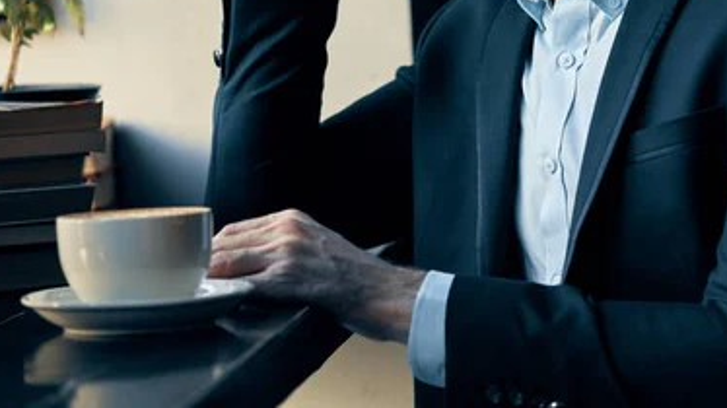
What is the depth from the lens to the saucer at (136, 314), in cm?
91.8
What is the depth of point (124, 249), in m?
0.938
